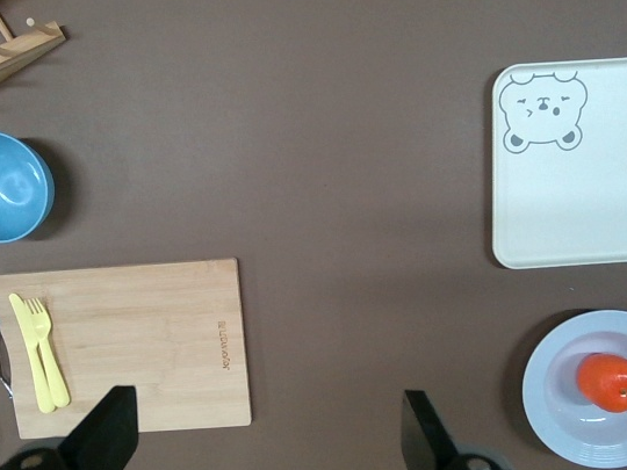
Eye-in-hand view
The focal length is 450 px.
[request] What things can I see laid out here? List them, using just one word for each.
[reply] Bowl, board, knife, fork, tray, plate, fruit
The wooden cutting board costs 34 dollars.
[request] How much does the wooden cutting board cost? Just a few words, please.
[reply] 34 dollars
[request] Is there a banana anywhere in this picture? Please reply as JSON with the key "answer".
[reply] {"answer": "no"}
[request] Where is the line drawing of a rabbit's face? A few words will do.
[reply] It's a bear, on the white tray
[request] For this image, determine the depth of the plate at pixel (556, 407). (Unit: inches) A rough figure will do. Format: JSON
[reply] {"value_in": 25}
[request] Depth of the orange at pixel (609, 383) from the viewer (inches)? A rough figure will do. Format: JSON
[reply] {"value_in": 24}
